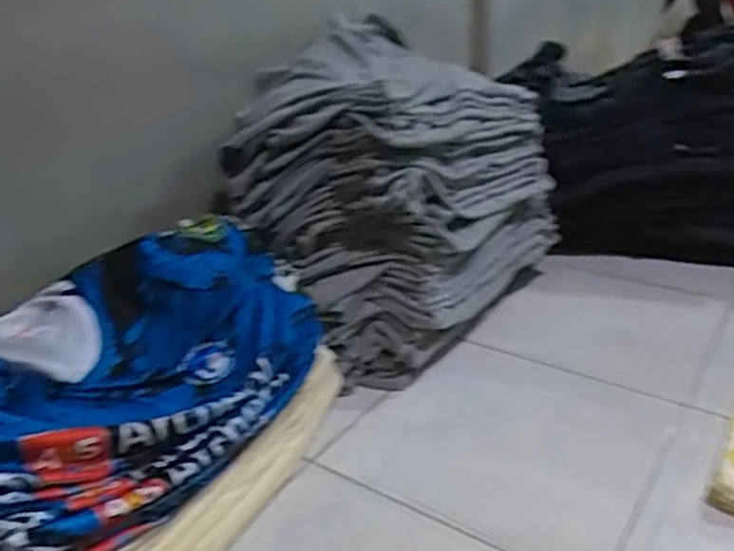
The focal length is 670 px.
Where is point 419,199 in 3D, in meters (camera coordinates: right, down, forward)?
(0.073, -0.106, 0.947)

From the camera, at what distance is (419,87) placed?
94.7cm

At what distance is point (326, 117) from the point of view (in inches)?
34.83

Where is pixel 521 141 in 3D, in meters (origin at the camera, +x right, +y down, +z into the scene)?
(0.262, -0.227, 1.138)

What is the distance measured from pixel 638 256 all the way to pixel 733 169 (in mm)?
232

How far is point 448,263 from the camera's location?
1016 millimetres

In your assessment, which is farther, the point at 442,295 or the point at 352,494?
the point at 442,295

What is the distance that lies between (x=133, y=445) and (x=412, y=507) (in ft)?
1.148

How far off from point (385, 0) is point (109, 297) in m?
0.691

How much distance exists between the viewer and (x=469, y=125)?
1016 mm

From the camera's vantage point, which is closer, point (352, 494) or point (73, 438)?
point (73, 438)

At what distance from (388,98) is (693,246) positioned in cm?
77.3

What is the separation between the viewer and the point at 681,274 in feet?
4.318

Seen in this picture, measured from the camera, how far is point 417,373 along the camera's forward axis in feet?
3.464

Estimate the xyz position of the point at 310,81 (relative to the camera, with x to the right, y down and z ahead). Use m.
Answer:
(-0.077, -0.262, 0.912)

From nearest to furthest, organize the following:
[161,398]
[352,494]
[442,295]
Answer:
[161,398] < [352,494] < [442,295]

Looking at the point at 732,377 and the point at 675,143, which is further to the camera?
the point at 675,143

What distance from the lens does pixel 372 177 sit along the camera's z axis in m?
0.907

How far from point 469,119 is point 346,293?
12.57 inches

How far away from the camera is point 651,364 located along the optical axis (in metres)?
1.172

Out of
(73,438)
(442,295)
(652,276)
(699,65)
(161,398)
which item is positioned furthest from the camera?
(652,276)

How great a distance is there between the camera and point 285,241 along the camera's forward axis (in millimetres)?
949

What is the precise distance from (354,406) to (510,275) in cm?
38.0
